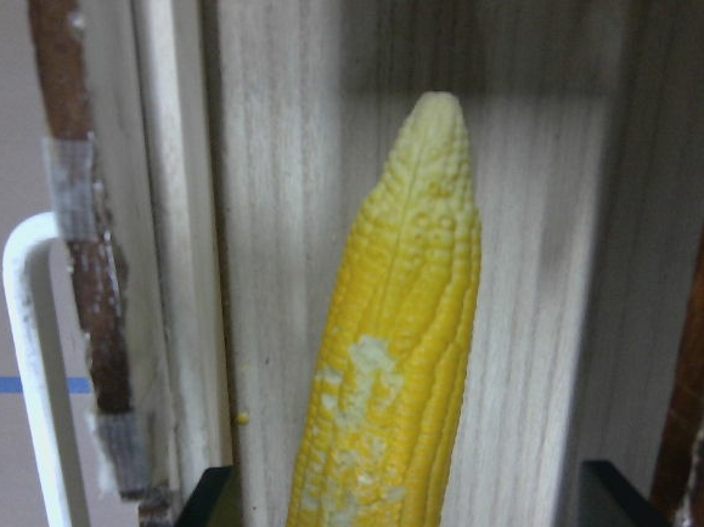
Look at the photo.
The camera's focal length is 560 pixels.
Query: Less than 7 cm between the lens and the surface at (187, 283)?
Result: Nope.
